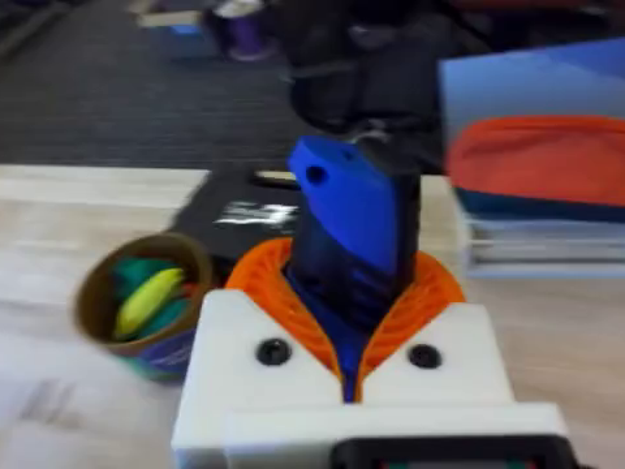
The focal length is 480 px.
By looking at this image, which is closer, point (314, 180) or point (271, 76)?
point (314, 180)

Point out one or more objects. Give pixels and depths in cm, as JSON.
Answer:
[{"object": "screwdriver", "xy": [357, 222], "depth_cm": 16.5}]

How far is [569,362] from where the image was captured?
17.07 inches

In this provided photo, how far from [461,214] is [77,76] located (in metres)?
3.60

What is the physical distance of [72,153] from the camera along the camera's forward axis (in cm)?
273.3

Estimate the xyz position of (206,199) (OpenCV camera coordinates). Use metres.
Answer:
(-0.133, -0.044, 0.611)

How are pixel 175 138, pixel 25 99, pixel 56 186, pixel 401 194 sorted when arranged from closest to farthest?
pixel 401 194
pixel 56 186
pixel 175 138
pixel 25 99

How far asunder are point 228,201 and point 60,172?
41.6 centimetres

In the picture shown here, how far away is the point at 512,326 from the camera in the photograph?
471 millimetres

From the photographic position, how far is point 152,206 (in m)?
0.73

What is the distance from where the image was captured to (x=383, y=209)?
0.16 metres

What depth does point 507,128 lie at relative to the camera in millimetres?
451

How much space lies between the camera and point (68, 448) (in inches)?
19.23

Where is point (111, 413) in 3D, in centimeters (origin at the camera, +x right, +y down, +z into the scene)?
(-20.5, 18.4, 50.5)

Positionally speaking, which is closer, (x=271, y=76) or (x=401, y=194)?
(x=401, y=194)

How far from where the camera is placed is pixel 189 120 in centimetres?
272.8

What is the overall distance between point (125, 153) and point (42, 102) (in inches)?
43.48

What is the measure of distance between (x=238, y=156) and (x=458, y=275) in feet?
6.49
